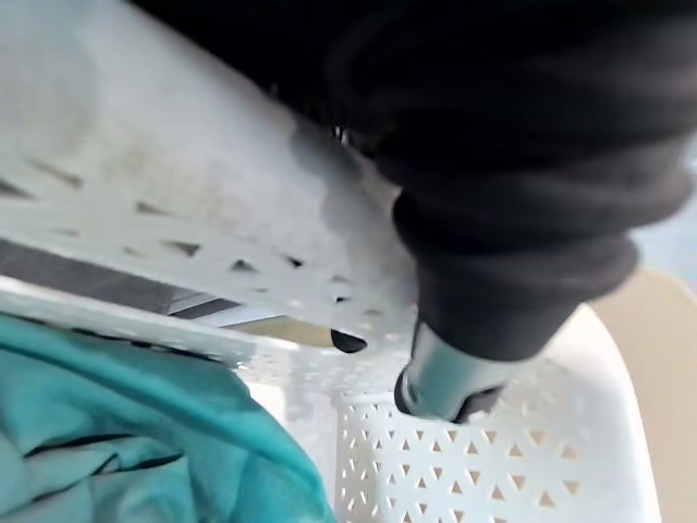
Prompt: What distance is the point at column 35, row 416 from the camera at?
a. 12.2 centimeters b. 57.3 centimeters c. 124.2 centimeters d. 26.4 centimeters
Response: a. 12.2 centimeters

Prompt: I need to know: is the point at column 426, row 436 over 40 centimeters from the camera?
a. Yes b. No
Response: b. No

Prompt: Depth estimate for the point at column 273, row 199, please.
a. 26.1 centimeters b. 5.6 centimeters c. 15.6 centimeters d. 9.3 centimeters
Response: b. 5.6 centimeters

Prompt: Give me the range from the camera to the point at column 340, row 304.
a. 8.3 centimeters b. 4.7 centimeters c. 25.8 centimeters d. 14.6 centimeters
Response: a. 8.3 centimeters

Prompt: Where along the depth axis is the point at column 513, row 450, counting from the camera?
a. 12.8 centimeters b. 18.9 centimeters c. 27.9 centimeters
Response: a. 12.8 centimeters

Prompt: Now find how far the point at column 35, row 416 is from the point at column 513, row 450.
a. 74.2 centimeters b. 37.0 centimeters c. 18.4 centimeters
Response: c. 18.4 centimeters

